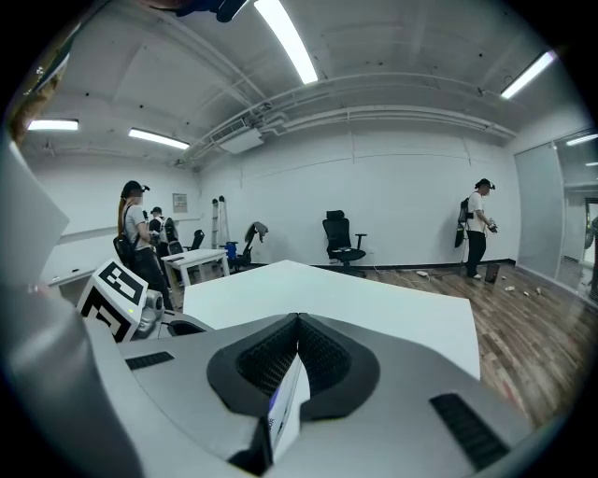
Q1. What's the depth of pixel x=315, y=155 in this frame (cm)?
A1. Depth: 239.1 centimetres.

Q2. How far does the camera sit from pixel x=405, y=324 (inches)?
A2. About 10.5 inches from the camera.

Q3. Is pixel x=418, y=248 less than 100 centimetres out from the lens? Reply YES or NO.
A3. NO

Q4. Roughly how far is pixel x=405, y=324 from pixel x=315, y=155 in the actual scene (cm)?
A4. Estimated: 282.1 centimetres.

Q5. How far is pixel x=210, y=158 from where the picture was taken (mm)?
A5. Around 3075 millimetres.

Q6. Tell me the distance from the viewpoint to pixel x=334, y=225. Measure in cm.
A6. The depth is 235.9 centimetres.

